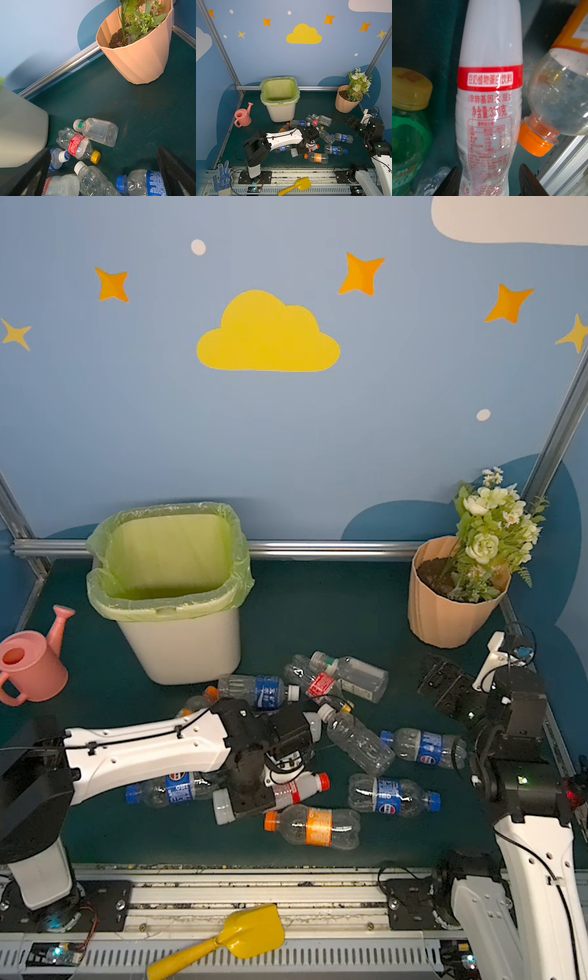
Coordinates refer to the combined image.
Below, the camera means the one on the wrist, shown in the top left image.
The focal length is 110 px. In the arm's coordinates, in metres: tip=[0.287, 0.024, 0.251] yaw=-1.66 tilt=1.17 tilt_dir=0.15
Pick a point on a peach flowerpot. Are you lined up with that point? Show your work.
Peach flowerpot: pixel (138, 59)
Spot straight below the gripper: (148, 169)
Offset right in the picture ≈ 0.051 m, after correcting for the viewing angle (in raw pixels, the point is left of the landing spot)
Offset up in the picture ≈ 0.200 m
Picture right, in the arm's axes = (cos(yaw), sin(yaw)) = (cos(-1.66), sin(-1.66)) = (-0.089, -0.996)
Picture up, in the arm's axes = (-sin(yaw), cos(yaw)) = (0.996, -0.089)
Move = offset right × picture right + offset up × picture up = 0.051 × (-0.089, -0.996) + 0.200 × (0.996, -0.089) = (0.195, -0.069) m
Goal = tip + move = (0.287, 0.024) + (0.195, -0.069) = (0.482, -0.045) m
Length of the move = √(0.195² + (-0.069)²) = 0.207 m
Lined up (within 0.02 m)? 0.207 ≥ 0.02, so no
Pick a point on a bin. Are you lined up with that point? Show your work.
Bin: pixel (2, 127)
Spot straight below the gripper: (148, 169)
Offset right in the picture ≈ -0.369 m
Offset up in the picture ≈ 0.103 m
Picture right, in the arm's axes = (cos(yaw), sin(yaw)) = (cos(-1.66), sin(-1.66)) = (-0.089, -0.996)
Picture up, in the arm's axes = (-sin(yaw), cos(yaw)) = (0.996, -0.089)
Move = offset right × picture right + offset up × picture up = -0.369 × (-0.089, -0.996) + 0.103 × (0.996, -0.089) = (0.135, 0.358) m
Goal = tip + move = (0.287, 0.024) + (0.135, 0.358) = (0.422, 0.382) m
Length of the move = √(0.135² + 0.358²) = 0.383 m
Lined up (within 0.02 m)? 0.383 ≥ 0.02, so no
